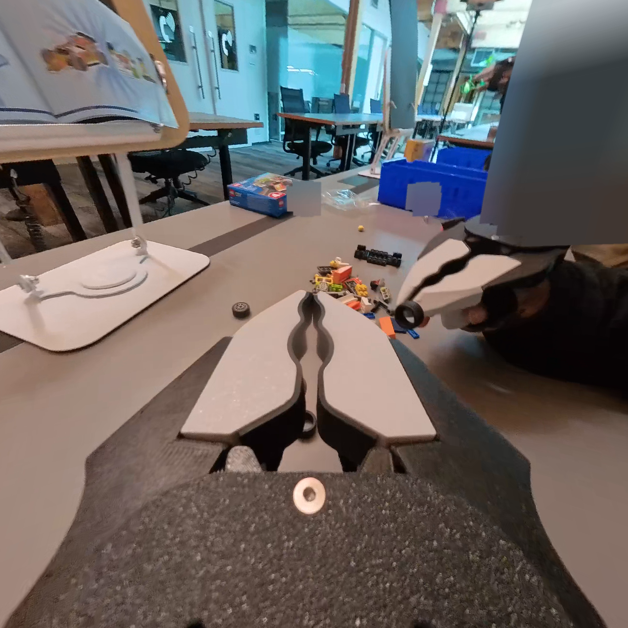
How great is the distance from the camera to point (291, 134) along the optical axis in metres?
3.249

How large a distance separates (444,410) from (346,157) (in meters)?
4.495

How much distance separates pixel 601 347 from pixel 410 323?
22.7 centimetres

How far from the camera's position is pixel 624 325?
0.248m

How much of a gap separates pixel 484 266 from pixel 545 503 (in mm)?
177

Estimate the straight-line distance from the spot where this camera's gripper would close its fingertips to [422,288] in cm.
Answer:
11.3

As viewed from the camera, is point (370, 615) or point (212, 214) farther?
point (212, 214)

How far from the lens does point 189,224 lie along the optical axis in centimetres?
52.1

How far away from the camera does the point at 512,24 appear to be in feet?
14.442

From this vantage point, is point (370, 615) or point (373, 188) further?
point (373, 188)

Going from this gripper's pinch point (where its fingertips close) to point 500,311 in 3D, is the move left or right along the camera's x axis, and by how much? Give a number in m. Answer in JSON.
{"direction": "right", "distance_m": 0.150}

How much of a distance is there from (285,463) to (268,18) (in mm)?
7227

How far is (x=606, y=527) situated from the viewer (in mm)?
180

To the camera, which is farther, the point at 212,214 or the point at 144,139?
the point at 212,214

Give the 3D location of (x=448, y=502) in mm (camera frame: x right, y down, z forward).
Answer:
(25, 35, 49)

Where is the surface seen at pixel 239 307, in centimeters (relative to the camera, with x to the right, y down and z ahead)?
(-8.9, -0.8, 31.7)

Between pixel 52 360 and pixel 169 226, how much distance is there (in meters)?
0.338

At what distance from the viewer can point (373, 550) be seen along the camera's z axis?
0.043 metres

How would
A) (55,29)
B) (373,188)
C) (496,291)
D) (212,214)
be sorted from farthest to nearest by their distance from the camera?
(373,188) → (212,214) → (55,29) → (496,291)

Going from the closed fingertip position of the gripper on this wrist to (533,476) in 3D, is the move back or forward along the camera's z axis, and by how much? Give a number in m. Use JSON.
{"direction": "forward", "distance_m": 0.060}

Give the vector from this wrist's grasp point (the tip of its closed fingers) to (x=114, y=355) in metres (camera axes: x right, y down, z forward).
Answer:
(-0.196, 0.050, 0.117)

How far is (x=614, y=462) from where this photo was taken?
216mm

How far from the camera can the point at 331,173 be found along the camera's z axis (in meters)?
4.063

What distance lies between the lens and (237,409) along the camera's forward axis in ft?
0.226

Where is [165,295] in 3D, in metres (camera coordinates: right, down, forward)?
(-0.192, -0.024, 0.341)

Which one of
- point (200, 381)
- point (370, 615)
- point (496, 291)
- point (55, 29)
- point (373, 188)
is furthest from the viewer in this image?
point (373, 188)

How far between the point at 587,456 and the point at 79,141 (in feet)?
1.741
